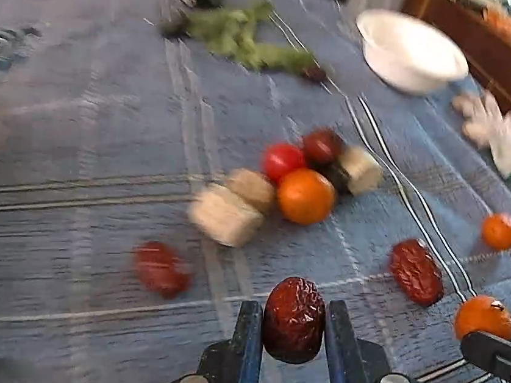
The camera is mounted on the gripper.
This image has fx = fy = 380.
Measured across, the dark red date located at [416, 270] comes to 2.6cm.
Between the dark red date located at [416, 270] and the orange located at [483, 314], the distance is 5.1cm.
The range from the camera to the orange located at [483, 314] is 17.6cm.
